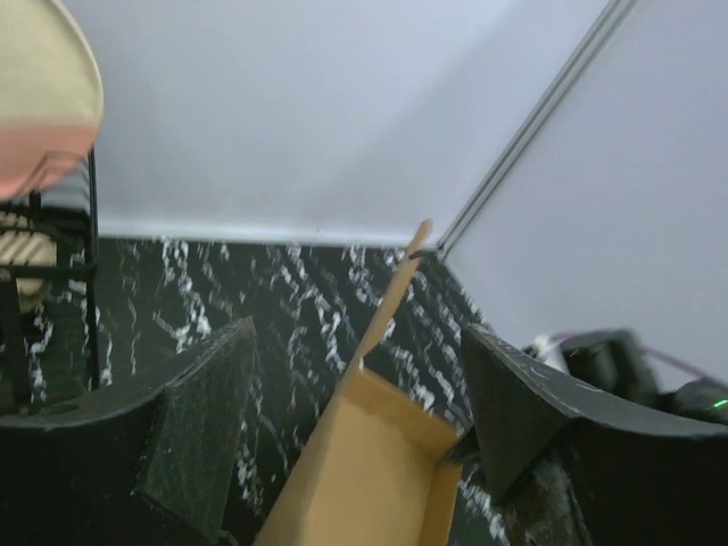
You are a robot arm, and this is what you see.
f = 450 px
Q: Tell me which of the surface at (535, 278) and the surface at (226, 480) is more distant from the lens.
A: surface at (535, 278)
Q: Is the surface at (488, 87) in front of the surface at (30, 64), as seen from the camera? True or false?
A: false
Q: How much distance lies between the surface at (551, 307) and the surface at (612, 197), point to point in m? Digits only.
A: 0.238
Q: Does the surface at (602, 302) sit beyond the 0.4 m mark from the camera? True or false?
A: true
